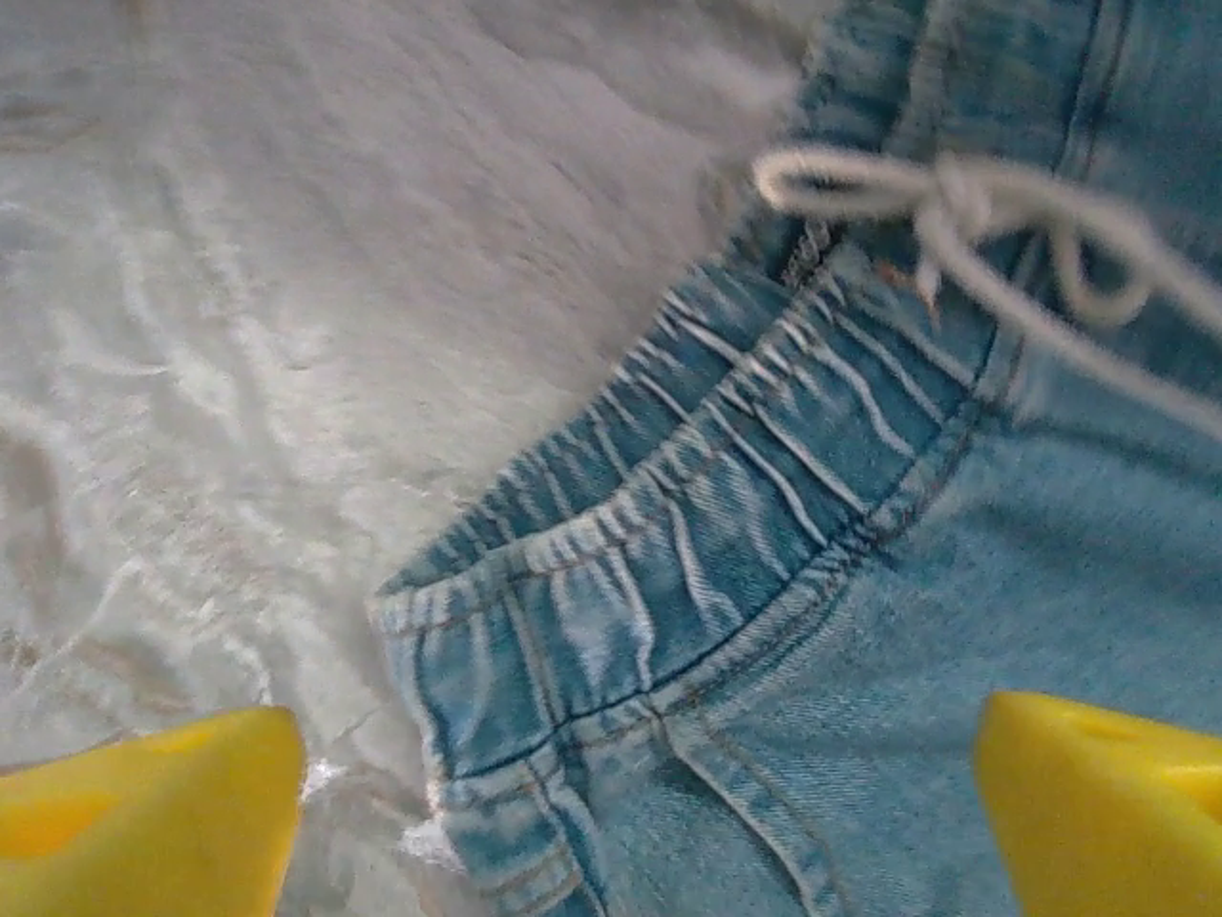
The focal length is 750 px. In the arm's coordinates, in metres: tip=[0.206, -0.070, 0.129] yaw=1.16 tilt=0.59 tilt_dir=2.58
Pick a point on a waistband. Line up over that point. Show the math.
Waistband: at (650, 574)
Spot straight below the gripper: (596, 660)
Offset right in the image ≈ 0.012 m
Offset up in the image ≈ 0.020 m
Image right, in the arm's axes = (cos(yaw), sin(yaw)) = (cos(1.16), sin(1.16)) = (0.399, 0.917)
Image up, in the arm's axes = (-sin(yaw), cos(yaw)) = (-0.917, 0.399)
Move = offset right · image right + offset up · image up = 0.012 · (0.399, 0.917) + 0.020 · (-0.917, 0.399) = (-0.014, 0.019) m
Goal = tip + move = (0.206, -0.070) + (-0.014, 0.019) = (0.192, -0.051) m
Distance to move = √((-0.014)² + 0.019²) = 0.024 m
Lined up before the move (within 0.02 m)? 0.024 ≥ 0.02, so no
